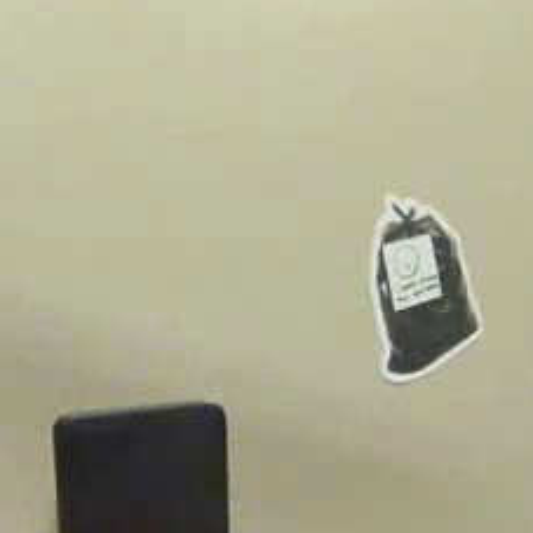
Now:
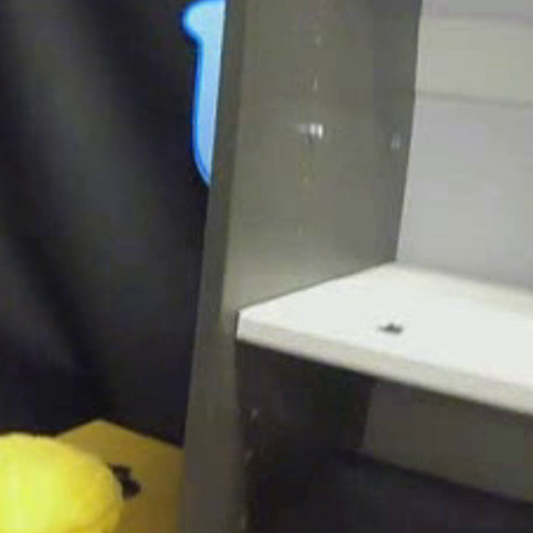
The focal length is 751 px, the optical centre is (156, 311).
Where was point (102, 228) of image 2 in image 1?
out of view
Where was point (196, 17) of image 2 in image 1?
out of view
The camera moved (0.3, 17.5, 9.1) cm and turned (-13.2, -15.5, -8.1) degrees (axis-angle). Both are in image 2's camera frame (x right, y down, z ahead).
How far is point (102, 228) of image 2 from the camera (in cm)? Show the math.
Same point in image 1: out of view, so can't triangulate
Estimated depth ~ 91.2 cm
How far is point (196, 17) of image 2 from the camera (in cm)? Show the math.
Same point in image 1: out of view, so can't triangulate
Estimated depth ~ 83.5 cm
